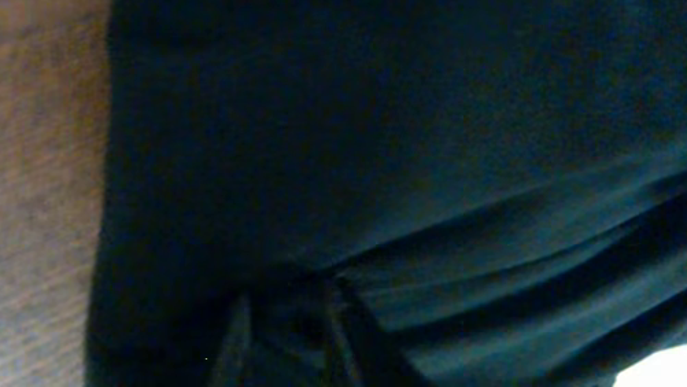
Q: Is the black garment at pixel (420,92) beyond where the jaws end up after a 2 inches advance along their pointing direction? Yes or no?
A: no
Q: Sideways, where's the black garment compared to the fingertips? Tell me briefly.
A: Close to 1.4 inches right.
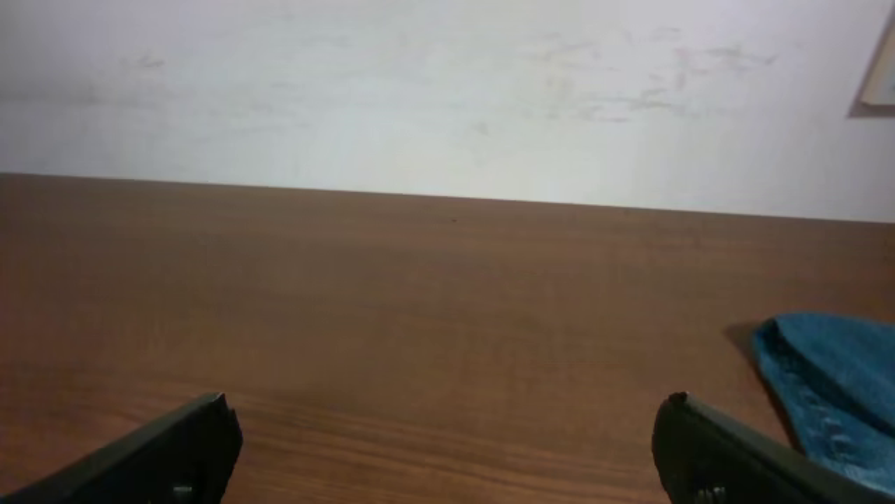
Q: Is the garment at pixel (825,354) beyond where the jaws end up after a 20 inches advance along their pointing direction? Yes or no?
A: no
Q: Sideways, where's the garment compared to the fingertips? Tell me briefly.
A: Close to 10.4 inches right.
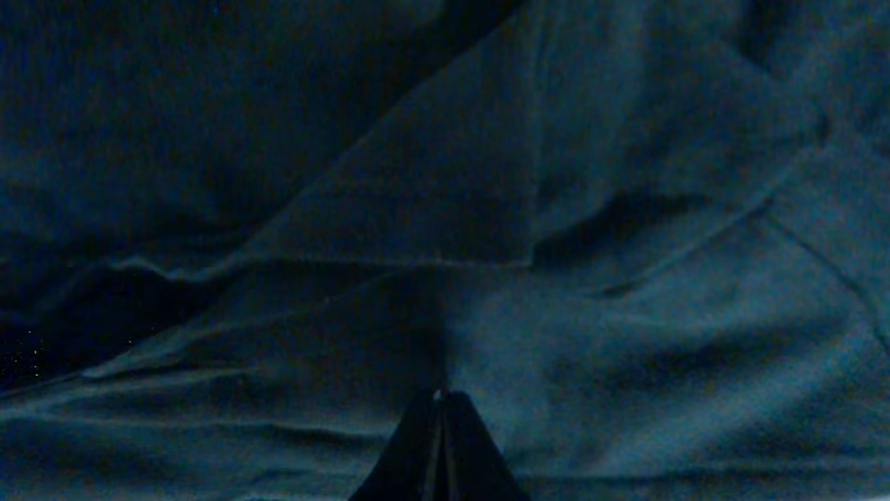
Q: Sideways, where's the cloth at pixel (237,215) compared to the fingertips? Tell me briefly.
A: Close to 1.7 inches left.
